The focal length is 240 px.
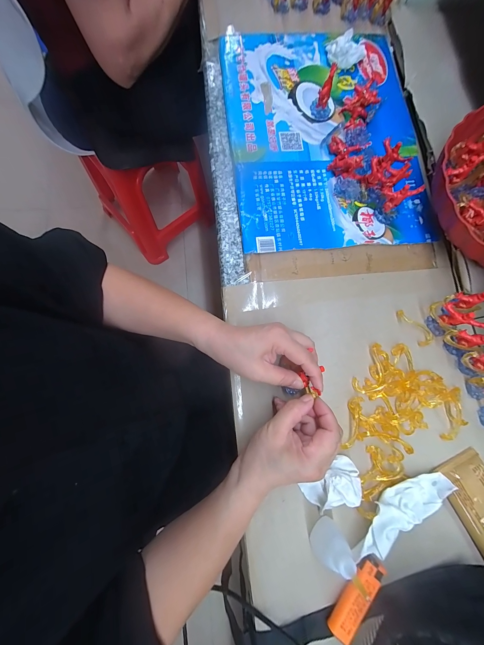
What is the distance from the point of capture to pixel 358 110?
1.228 feet

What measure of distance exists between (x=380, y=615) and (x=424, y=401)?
0.234 meters

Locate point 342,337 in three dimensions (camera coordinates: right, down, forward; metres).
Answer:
(0.133, 0.019, 0.319)

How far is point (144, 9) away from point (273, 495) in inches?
29.49

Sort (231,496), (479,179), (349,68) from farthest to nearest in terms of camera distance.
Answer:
(349,68) > (479,179) > (231,496)

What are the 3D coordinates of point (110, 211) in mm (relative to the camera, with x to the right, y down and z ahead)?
(-614, -516, 1119)

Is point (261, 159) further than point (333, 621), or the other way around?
point (261, 159)

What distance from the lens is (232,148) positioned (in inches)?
14.17

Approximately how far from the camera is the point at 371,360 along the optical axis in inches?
12.44

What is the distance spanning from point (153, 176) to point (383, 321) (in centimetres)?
133.0

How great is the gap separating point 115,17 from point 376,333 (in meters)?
0.628

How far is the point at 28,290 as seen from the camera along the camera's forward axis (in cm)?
20.3

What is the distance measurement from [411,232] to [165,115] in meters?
0.629

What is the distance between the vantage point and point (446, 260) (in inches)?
13.97

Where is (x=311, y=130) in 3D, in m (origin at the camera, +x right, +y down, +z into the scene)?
(0.110, -0.303, 0.379)

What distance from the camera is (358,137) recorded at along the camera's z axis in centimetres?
35.4

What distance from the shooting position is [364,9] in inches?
16.31

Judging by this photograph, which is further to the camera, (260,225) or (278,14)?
(278,14)

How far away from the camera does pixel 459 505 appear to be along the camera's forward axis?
28.6 cm

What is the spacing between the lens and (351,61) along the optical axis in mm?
397

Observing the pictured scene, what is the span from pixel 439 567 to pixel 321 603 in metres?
0.141

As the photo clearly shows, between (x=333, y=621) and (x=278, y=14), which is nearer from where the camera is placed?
(x=333, y=621)

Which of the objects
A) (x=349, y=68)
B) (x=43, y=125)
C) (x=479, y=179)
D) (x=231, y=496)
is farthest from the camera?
(x=43, y=125)
